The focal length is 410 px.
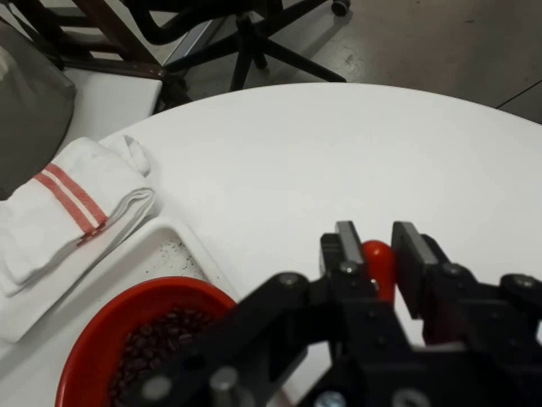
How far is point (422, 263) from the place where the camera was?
0.134 meters

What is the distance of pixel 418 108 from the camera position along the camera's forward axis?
0.405 meters

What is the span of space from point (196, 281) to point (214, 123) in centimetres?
21.0

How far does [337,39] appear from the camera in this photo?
1.508m

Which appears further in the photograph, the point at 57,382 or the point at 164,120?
the point at 164,120

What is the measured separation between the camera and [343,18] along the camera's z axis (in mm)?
1542

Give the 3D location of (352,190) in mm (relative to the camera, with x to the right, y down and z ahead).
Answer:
(77, -13, 388)

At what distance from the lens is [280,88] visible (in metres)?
0.468

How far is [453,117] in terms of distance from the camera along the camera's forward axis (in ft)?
1.277

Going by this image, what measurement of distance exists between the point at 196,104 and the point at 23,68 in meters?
0.456

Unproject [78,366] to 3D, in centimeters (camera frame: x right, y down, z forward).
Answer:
(-14.5, 12.3, 32.3)

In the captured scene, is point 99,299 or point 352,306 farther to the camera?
point 99,299

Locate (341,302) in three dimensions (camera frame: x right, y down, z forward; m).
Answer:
(0.018, 0.026, 0.107)

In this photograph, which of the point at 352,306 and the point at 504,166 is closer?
the point at 352,306

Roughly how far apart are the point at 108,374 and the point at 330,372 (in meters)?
0.307

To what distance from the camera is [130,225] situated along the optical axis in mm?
404

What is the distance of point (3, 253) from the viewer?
388 millimetres

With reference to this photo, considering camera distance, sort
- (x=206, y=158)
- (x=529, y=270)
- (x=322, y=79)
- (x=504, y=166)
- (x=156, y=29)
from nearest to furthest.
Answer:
(x=529, y=270) → (x=504, y=166) → (x=206, y=158) → (x=156, y=29) → (x=322, y=79)

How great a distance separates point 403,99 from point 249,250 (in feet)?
0.713

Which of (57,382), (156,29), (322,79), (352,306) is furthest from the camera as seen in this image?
(322,79)

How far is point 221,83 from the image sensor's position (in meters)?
1.618

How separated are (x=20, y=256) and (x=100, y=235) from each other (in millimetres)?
67

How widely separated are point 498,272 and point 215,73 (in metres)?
1.501
